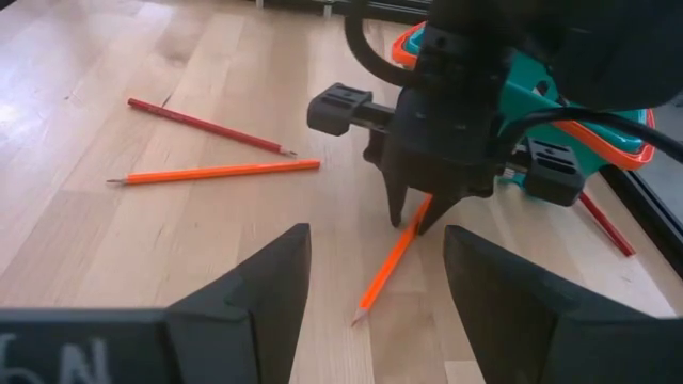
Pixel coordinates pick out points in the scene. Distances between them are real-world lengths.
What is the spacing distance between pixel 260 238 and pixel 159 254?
7.1 cm

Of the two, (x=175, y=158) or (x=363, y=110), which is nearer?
(x=363, y=110)

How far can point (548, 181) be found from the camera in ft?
0.704

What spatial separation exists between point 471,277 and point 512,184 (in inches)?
11.96

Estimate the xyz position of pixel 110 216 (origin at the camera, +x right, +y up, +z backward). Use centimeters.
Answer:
(-17.2, -1.9, -25.8)

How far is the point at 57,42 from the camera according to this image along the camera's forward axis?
0.395 m

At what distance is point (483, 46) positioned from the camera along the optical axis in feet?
0.608

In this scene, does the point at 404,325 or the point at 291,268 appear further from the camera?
the point at 404,325

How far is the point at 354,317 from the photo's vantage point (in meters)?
0.235

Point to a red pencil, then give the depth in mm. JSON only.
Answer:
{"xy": [604, 223], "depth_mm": 331}

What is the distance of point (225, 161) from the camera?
0.313 metres

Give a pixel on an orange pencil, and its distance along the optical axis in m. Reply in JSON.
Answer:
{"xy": [394, 261], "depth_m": 0.269}

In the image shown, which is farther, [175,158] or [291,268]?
[175,158]

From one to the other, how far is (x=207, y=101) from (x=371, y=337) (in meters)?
0.284

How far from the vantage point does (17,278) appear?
217 mm

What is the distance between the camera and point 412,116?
196mm

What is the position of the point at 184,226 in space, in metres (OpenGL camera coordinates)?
(-0.119, -0.027, -0.262)

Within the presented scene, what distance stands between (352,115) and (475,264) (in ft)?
0.590

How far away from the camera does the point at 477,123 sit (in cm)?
19.5
